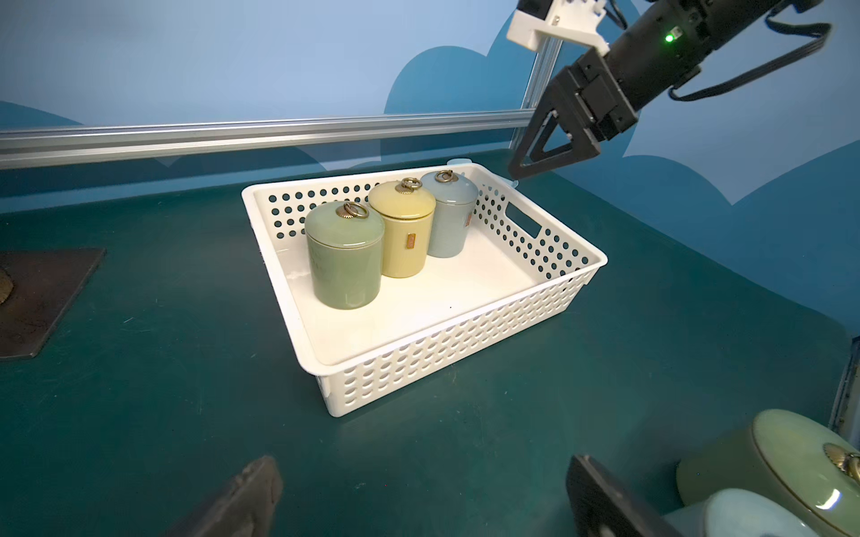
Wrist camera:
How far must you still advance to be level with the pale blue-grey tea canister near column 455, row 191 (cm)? 31.6 centimeters
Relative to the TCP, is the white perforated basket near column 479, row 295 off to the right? Yes
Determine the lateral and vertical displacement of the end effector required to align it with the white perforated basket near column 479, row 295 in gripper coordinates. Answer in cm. Right 6.9 centimeters / down 8.7 centimeters
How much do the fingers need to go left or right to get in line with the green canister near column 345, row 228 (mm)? Left 75 millimeters
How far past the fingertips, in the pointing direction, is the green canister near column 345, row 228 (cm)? 21.7 centimeters
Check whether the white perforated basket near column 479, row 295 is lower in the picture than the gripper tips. No
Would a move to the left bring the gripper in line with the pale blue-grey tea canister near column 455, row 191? No
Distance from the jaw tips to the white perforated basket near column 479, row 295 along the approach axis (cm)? 27.1 centimeters
